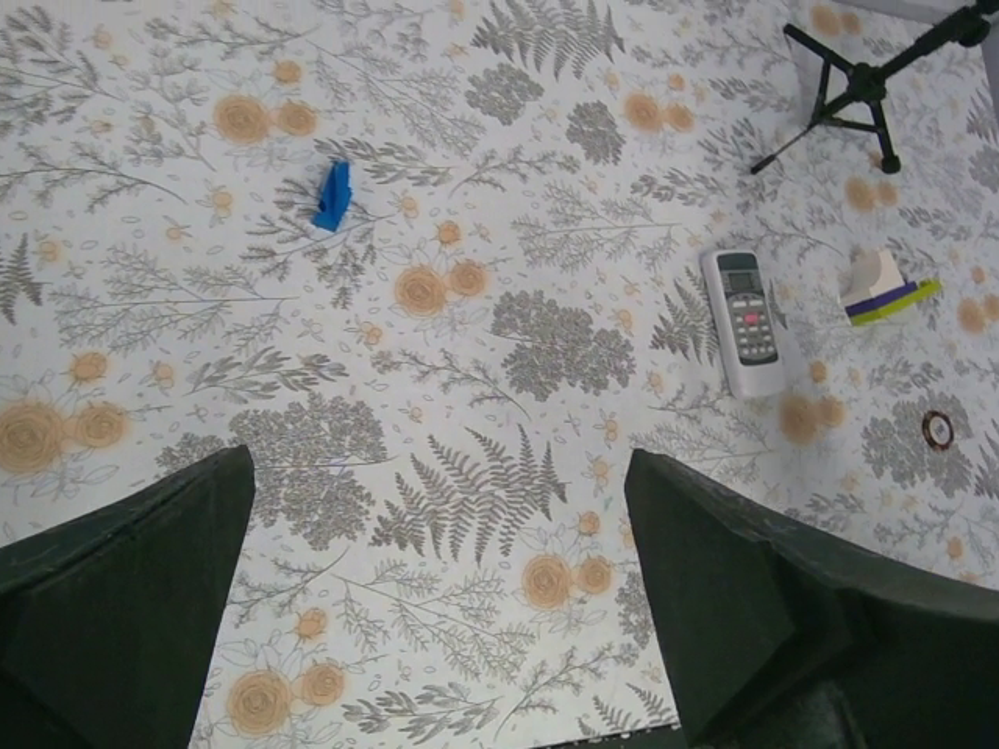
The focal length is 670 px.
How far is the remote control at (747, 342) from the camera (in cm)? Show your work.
Actual span ≈ 13.3 cm
Edges: (726, 250), (760, 396)
Span in the image = sqrt((760 - 726)^2 + (396 - 250)^2) = 150 px
Depth = focal length * actual span / span in the image = 670 * 13.3 / 150 = 59.4 cm
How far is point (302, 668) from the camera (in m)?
0.435
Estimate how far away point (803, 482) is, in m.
0.595
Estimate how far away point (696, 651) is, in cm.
10.8
